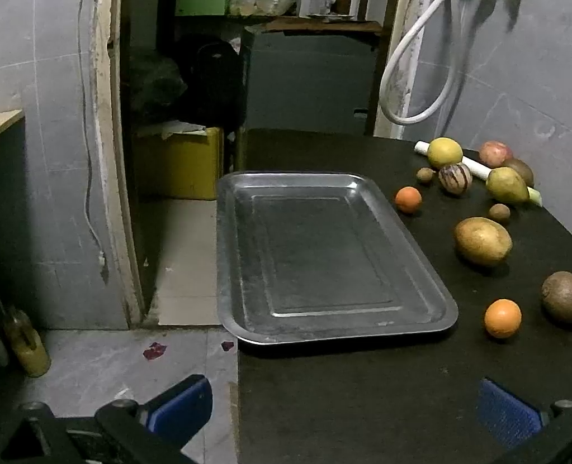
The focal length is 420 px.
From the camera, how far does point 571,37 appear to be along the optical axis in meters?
0.505

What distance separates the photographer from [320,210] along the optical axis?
1.658ft

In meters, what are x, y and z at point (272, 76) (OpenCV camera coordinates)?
(-0.054, -0.505, 1.293)

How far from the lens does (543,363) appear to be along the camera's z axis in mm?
306

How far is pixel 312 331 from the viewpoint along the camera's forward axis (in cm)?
31.2

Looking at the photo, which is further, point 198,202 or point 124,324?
point 198,202

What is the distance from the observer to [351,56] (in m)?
1.283

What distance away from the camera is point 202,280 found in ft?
4.981

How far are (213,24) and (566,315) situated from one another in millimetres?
2090

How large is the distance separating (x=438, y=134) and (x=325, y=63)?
489 mm

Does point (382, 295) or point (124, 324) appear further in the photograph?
point (124, 324)

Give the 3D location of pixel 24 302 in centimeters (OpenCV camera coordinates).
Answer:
(-87.9, 20.1, 118.0)

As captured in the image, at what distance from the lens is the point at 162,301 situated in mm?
1397

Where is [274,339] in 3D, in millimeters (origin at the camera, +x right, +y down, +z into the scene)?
(-9, 79, 300)

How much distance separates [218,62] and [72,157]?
3.141 feet

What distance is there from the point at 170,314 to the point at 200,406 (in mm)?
1294

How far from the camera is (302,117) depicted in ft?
4.533

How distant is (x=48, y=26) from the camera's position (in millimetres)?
797

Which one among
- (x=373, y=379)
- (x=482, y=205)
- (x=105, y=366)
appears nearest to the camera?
(x=373, y=379)

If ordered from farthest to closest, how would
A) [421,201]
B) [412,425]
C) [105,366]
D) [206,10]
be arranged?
[206,10]
[105,366]
[421,201]
[412,425]

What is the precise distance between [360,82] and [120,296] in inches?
40.92

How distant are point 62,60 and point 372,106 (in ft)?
2.708

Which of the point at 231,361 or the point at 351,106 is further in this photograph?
the point at 351,106
